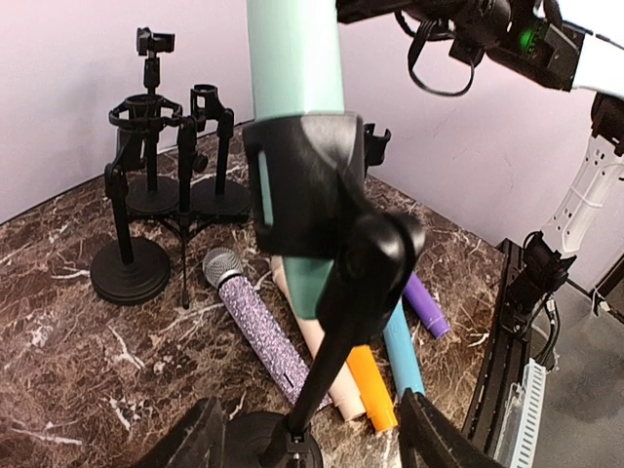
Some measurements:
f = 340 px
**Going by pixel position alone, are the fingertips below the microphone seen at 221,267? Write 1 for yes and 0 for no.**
1.

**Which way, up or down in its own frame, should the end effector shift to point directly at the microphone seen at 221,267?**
Down.

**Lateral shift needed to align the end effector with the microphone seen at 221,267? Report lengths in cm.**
10.3 cm to the left.

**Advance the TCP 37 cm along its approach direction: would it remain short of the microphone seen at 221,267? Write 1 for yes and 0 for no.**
0

